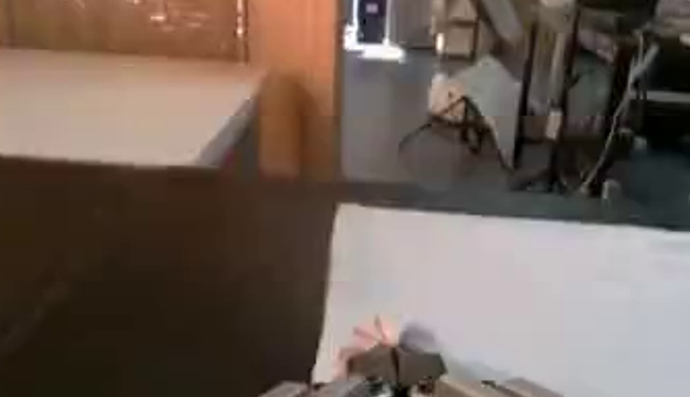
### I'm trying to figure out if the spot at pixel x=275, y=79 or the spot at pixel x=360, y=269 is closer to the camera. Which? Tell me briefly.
It's the spot at pixel x=360, y=269.

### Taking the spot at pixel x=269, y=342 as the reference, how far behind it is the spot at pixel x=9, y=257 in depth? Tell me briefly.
Around 0.08 metres deeper.

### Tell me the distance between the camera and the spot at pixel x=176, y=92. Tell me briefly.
1.01 metres.

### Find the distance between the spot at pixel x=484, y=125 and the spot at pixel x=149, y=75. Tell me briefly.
2.94 metres or so.

